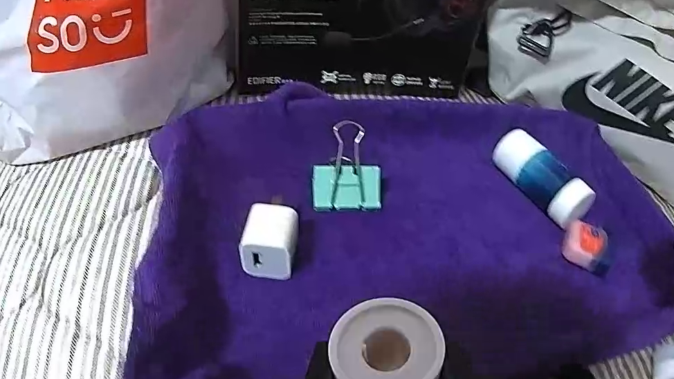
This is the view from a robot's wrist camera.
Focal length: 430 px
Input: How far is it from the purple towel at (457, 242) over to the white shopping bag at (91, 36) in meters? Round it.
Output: 0.27 metres.
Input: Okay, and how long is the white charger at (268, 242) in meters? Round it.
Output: 0.04 metres.
